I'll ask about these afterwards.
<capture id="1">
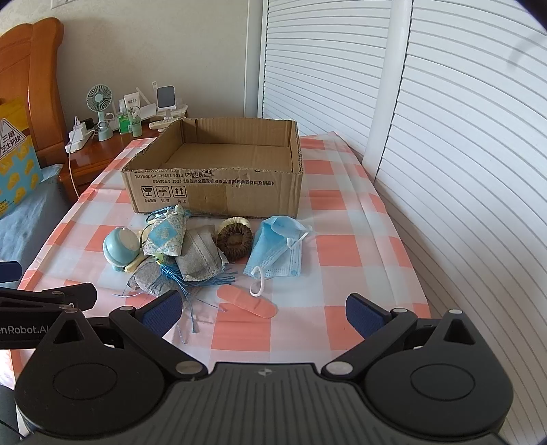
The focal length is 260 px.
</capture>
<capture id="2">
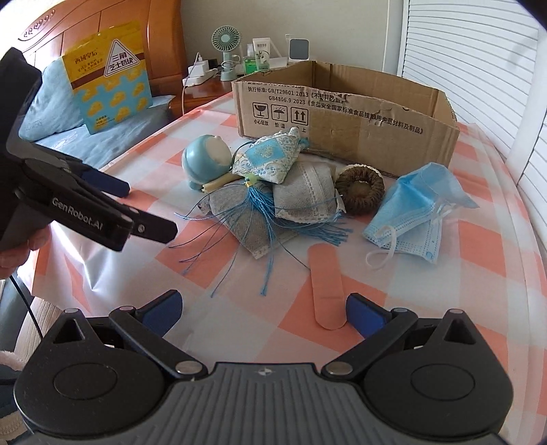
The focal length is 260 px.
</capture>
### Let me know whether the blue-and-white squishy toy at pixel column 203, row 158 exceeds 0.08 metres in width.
No

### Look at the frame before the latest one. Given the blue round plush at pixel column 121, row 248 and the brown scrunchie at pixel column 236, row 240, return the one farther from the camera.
The brown scrunchie, by depth.

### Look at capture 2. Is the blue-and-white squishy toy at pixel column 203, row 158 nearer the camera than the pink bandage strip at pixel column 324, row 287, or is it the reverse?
The nearer one is the pink bandage strip.

